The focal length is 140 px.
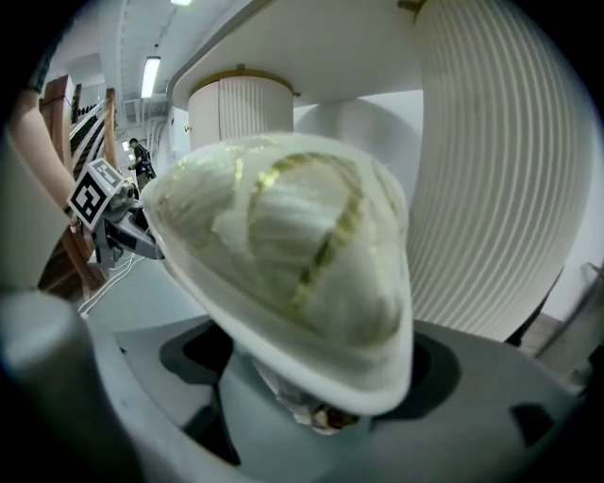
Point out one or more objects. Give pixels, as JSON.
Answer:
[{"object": "cushion", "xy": [282, 246]}]

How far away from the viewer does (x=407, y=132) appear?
16.66 inches

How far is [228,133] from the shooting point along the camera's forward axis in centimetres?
32.4
